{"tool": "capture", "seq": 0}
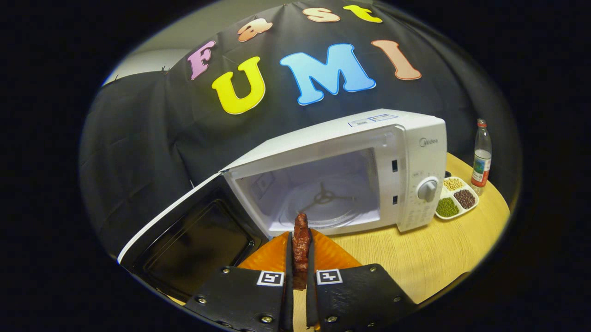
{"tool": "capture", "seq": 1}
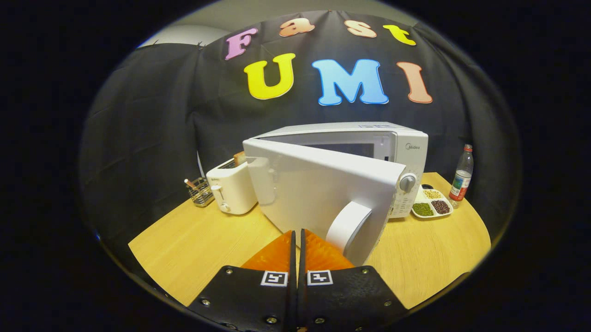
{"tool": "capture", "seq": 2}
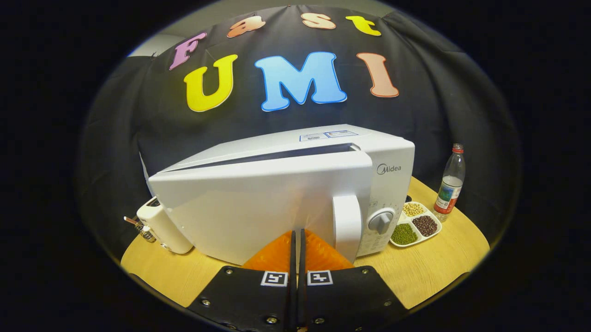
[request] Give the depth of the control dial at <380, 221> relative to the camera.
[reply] Roughly 162 mm.
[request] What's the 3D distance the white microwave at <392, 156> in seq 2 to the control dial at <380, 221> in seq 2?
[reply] Around 95 mm.
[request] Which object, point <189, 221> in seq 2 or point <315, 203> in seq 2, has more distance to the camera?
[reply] Point <189, 221> in seq 2.
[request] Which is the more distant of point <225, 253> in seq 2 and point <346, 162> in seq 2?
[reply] It's point <225, 253> in seq 2.
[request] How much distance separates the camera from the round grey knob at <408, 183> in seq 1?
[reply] Maybe 243 mm.
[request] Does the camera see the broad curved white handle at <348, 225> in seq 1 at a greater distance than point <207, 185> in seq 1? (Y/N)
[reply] N
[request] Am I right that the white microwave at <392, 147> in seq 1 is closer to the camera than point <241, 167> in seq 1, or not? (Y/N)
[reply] Y
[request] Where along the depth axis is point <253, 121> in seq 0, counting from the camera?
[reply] It's about 638 mm away.
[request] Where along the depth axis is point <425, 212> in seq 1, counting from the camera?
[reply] 287 mm or so.
